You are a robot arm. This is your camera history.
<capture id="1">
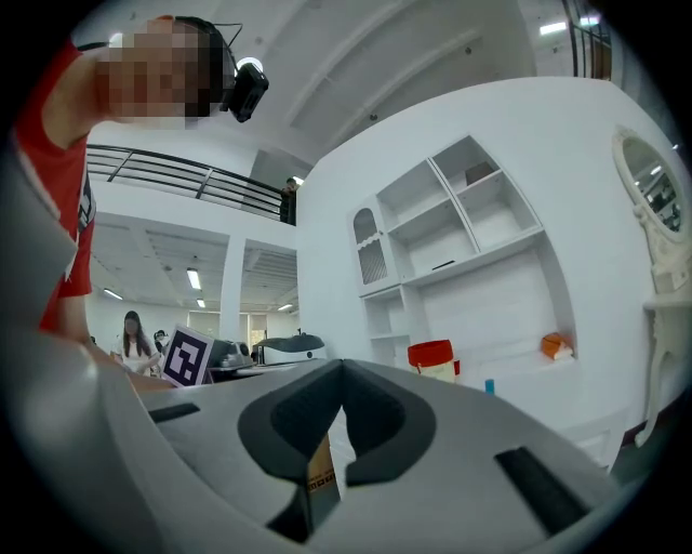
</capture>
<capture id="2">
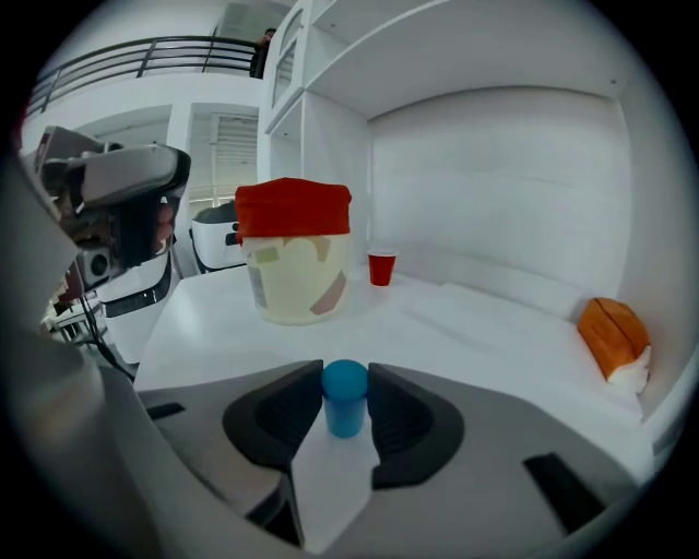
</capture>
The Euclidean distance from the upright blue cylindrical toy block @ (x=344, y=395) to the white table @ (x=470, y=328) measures 0.211 m.
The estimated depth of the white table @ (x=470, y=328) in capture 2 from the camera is 0.203 m.
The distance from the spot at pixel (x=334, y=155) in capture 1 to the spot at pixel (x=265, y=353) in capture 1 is 2.506 m.
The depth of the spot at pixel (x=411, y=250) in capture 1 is 1.015 m.
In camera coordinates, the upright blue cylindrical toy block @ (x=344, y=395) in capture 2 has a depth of 0.088 m.
